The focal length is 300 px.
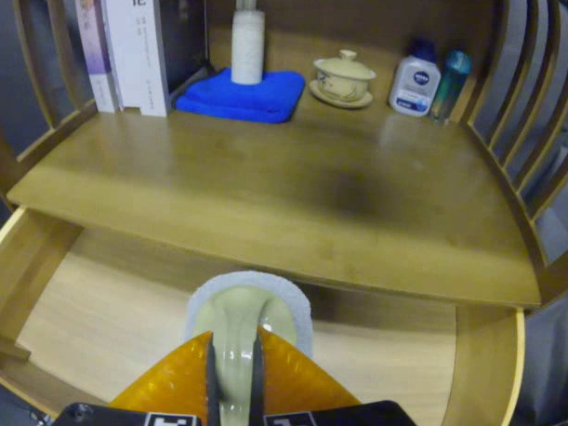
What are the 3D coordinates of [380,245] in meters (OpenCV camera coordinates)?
(0.073, 0.027, 0.216)

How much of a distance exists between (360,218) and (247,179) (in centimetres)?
10.0

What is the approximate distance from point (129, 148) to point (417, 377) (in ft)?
1.329

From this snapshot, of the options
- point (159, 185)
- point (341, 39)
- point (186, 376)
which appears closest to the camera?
point (186, 376)

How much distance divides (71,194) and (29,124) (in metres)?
0.133

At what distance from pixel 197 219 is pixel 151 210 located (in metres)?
0.039

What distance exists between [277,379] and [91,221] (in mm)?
192

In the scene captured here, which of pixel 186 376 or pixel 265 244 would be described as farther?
pixel 265 244

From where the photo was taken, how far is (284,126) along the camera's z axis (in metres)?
0.326

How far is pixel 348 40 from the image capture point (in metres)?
0.357

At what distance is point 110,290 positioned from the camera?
10.72 inches

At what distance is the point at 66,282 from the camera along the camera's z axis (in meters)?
0.267

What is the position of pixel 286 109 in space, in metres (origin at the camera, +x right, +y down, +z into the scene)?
(0.006, -0.137, 0.327)

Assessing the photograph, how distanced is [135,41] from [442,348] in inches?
19.93

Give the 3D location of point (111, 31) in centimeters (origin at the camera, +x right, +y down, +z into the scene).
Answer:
(-17.7, -23.2, 22.5)

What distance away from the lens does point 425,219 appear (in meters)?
0.242

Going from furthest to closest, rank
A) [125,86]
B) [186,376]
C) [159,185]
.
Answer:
[125,86] > [159,185] > [186,376]

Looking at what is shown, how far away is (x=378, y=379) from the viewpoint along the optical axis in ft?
0.786

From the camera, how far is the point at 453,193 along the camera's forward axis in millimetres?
276

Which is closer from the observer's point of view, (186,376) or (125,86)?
(186,376)

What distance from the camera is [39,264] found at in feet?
0.796

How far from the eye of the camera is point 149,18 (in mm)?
215

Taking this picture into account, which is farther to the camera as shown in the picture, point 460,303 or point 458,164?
point 458,164
